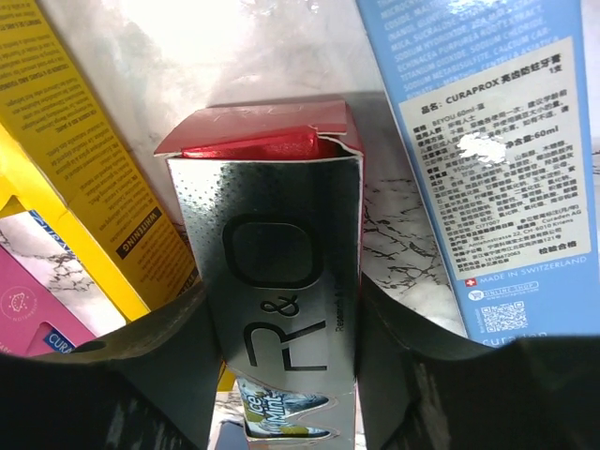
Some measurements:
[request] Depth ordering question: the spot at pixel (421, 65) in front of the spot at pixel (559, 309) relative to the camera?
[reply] yep
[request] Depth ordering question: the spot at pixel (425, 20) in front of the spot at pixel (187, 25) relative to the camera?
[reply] yep
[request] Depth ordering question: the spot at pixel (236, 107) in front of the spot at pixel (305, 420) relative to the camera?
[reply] yep
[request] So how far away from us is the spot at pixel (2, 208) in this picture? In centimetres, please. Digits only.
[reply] 10.9
